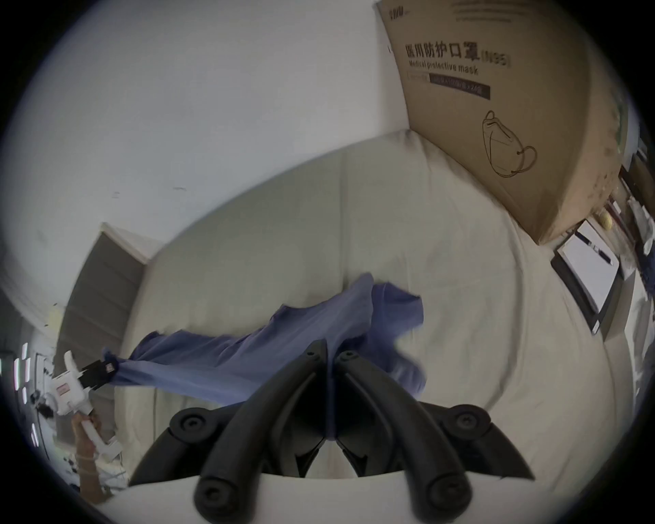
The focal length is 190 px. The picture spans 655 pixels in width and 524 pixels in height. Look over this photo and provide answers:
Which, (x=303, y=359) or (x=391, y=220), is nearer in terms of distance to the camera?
(x=303, y=359)

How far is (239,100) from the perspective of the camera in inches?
17.07

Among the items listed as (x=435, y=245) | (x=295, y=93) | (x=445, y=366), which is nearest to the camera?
(x=445, y=366)

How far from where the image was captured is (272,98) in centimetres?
45.7

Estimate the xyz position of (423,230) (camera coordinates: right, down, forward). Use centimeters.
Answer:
(17.0, -5.6, 31.6)

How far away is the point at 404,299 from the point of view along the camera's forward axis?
0.262m

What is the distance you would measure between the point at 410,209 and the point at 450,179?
0.148 m

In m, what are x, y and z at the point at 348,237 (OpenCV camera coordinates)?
(0.041, -0.046, 0.365)

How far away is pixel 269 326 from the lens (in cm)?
30.1

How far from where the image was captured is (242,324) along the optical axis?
0.338m

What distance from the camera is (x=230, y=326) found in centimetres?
34.7

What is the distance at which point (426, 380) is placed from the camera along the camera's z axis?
0.192 metres

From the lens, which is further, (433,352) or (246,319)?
(246,319)

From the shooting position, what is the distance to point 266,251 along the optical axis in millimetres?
430

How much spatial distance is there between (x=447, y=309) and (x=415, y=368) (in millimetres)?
92

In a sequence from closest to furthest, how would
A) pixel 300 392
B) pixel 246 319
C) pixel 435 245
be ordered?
pixel 300 392 < pixel 435 245 < pixel 246 319

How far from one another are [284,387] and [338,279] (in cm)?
25.9

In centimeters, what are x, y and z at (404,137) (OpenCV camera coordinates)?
(26.2, -42.5, 53.9)

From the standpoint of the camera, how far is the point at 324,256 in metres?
0.361

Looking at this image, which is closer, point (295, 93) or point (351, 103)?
point (295, 93)

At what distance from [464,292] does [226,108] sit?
0.783 meters

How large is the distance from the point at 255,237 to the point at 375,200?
1.012 ft

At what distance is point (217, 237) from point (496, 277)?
2.341 ft
